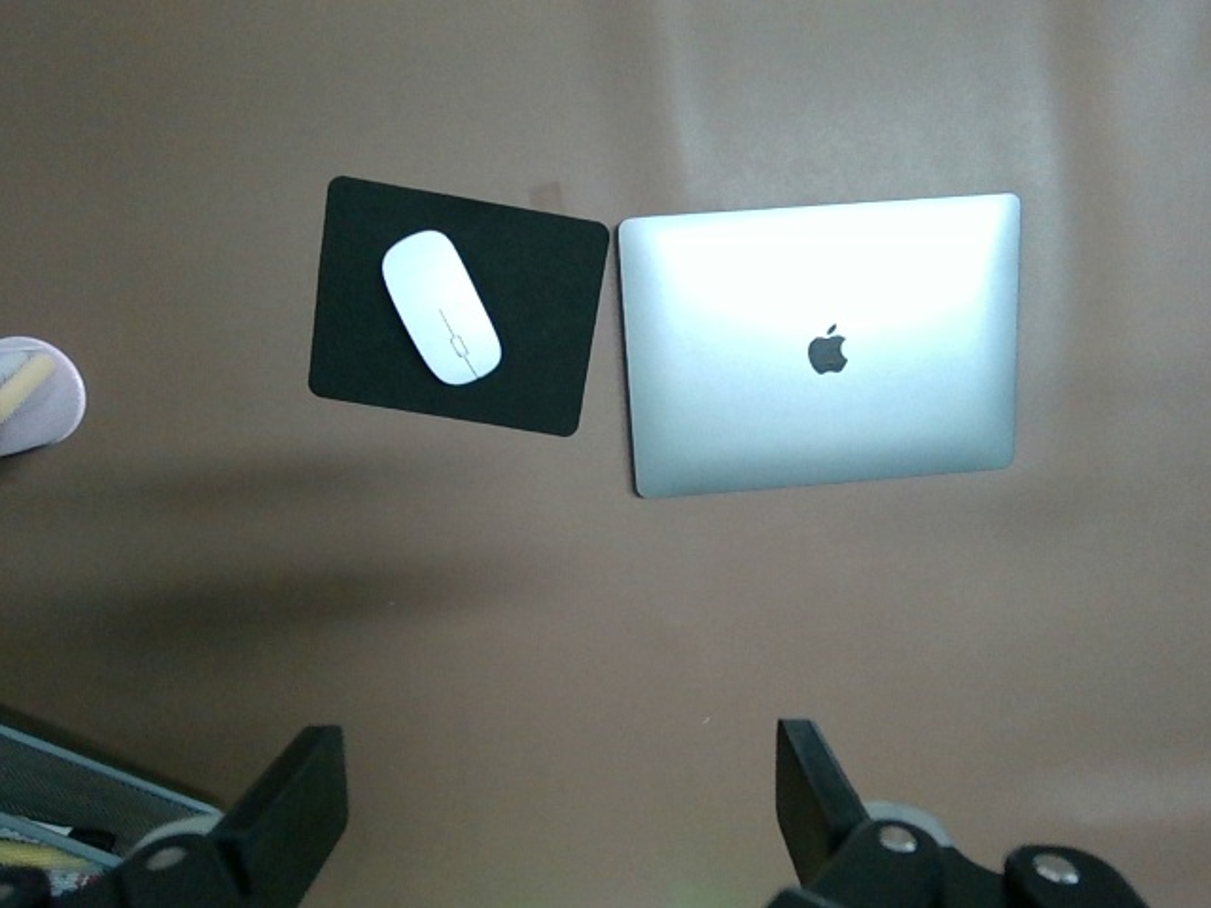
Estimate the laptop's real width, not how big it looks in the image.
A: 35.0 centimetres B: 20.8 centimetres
B
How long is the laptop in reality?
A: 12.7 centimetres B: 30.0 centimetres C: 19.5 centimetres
B
